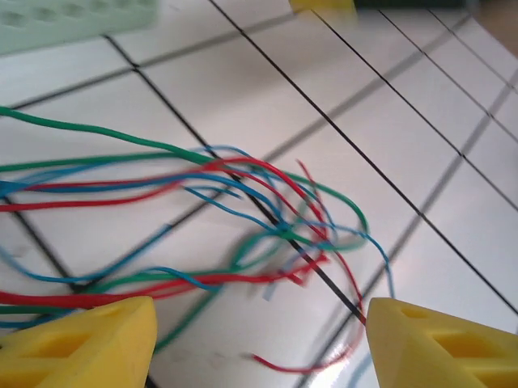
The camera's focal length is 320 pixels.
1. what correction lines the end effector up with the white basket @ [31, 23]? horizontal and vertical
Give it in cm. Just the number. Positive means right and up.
[-12.2, 7.9]
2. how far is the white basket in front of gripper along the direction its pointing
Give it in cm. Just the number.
12.2
